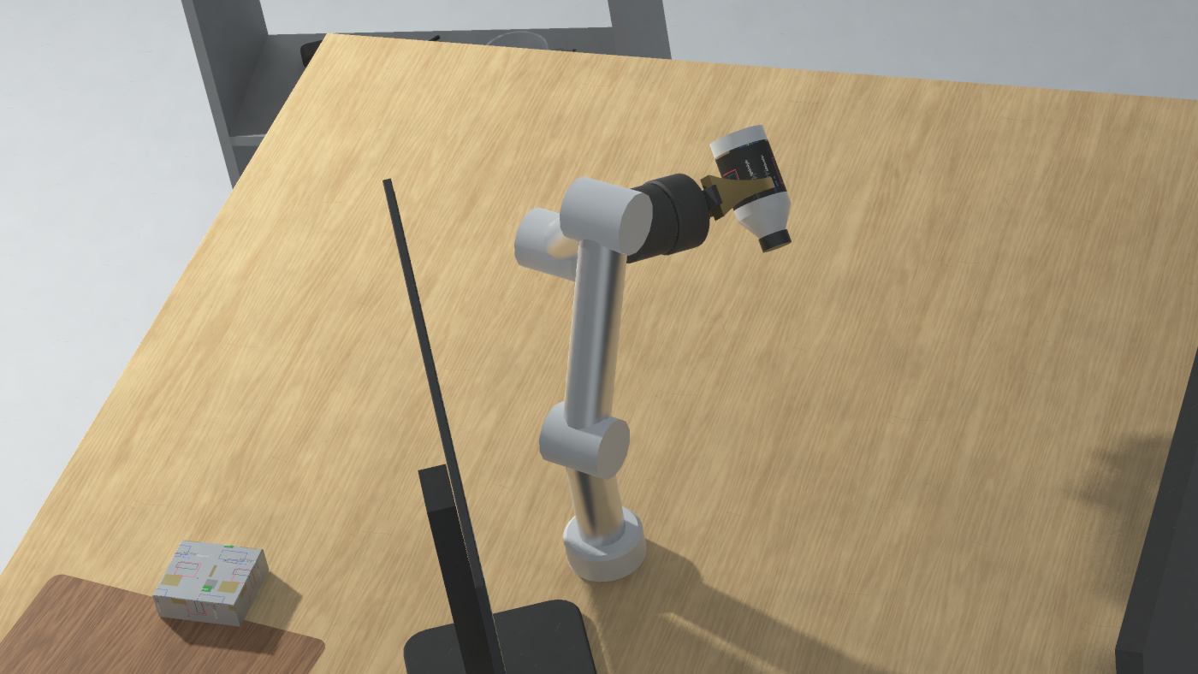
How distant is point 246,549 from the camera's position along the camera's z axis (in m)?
3.24

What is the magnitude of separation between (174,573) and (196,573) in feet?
0.07

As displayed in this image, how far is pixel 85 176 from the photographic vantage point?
5239 mm

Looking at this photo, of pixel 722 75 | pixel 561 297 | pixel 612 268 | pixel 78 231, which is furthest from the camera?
pixel 78 231

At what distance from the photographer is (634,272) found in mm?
3520

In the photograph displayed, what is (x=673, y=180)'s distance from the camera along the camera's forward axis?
10.512 feet

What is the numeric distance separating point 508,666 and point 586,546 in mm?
145

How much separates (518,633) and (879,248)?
0.63 meters

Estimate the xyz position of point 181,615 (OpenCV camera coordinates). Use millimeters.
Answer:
(-398, 266, 3220)

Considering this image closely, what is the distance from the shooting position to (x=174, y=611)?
3.22 meters

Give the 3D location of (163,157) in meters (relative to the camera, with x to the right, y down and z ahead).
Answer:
(-0.677, -0.279, 5.248)

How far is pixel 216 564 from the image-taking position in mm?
3232

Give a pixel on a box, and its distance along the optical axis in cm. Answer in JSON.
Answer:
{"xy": [210, 582], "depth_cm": 321.4}

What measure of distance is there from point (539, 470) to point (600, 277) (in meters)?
0.34

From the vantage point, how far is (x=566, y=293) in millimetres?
3509

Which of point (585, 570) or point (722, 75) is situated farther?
point (722, 75)

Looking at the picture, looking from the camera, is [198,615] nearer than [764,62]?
Yes

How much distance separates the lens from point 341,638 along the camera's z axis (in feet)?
10.42
